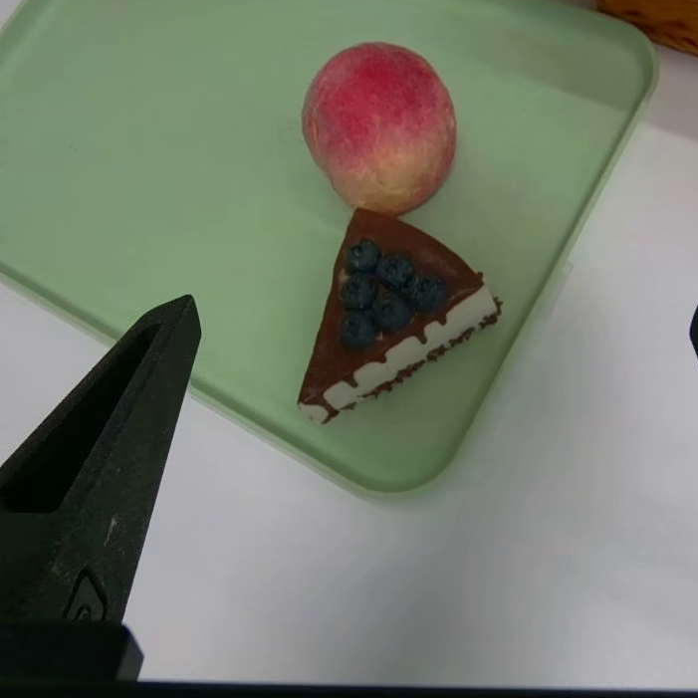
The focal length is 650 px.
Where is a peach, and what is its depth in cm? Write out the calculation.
Pixel: (379, 123)
Opposite edges: (334, 56), (428, 197)
Size in the image = √((428 - 334)² + (197 - 56)²) = 169 px
True size ≈ 7.3 cm
Distance from the camera = focal length · true size / size in the image = 650 · 7.3 / 169 = 28.1 cm
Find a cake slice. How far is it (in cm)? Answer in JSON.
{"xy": [410, 301], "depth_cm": 26.4}
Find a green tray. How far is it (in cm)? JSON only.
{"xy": [106, 171], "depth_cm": 37.1}
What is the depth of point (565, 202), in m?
0.315
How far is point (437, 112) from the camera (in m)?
0.283
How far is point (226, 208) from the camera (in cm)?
34.8
